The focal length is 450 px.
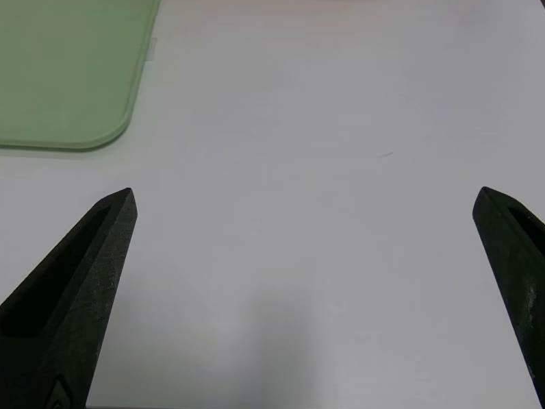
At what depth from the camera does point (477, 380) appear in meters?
0.26

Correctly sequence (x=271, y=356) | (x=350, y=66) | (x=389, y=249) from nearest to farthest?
(x=271, y=356)
(x=389, y=249)
(x=350, y=66)

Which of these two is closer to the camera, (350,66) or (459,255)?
(459,255)

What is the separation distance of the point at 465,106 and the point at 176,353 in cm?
31.1

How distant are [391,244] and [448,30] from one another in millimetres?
264

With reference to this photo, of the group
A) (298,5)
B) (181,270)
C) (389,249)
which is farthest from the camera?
(298,5)

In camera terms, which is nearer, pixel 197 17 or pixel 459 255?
pixel 459 255

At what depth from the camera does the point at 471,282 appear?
0.964 feet

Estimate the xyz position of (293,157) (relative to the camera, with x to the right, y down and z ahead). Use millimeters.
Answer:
(16, -35, 338)

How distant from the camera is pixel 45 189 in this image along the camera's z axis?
0.30 metres

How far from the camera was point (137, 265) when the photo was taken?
0.28m

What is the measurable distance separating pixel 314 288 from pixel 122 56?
257mm

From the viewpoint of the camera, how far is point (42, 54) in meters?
0.37

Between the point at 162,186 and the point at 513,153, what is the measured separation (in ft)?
0.91

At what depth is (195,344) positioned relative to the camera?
0.832 ft

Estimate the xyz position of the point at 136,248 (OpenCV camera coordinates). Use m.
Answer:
(-0.088, 0.028, 0.284)

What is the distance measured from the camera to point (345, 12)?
0.45 m

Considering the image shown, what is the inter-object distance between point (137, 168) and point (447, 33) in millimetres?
331

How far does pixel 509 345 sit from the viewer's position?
10.71 inches

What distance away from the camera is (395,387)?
9.90 inches

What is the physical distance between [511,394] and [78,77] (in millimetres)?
381

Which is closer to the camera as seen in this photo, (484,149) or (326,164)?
(326,164)

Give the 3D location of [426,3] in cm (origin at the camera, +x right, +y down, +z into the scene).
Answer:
(16.1, -21.0, 47.3)
